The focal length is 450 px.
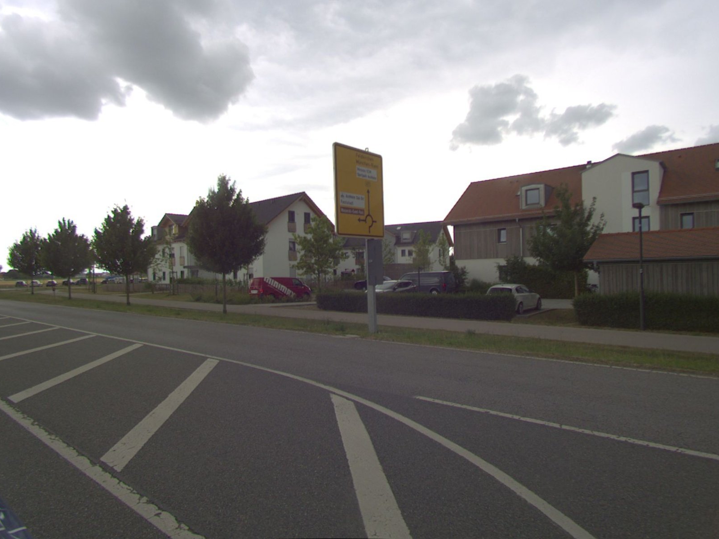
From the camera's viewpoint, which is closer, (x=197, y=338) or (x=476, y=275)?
(x=197, y=338)

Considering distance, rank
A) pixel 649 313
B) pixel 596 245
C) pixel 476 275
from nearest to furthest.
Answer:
1. pixel 649 313
2. pixel 596 245
3. pixel 476 275

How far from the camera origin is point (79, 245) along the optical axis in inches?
1512

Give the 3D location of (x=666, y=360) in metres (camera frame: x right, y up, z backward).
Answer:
(6.35, -1.83, -9.64)

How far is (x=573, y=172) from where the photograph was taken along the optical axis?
3635 centimetres

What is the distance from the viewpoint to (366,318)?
852 inches

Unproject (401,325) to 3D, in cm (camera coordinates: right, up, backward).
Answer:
(168, -224, -1844)

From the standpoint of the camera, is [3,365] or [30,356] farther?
[30,356]

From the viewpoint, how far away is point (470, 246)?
37148mm

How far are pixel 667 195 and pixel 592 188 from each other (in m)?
4.26

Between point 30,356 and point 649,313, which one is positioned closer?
point 30,356

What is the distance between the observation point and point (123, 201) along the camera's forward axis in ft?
100

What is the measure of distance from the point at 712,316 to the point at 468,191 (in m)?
27.9

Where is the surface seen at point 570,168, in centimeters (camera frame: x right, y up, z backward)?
(1694, 791, -3709)

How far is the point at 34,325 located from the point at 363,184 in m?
12.0

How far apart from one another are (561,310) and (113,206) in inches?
1143

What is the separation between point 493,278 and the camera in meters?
36.0

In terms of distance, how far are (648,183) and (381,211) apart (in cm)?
2763

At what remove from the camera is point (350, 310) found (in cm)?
2450

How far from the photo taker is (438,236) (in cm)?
6851

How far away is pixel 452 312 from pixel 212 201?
12.8m

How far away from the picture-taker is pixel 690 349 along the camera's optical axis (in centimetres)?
1223

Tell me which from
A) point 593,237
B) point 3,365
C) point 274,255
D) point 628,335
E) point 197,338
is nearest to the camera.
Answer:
point 3,365
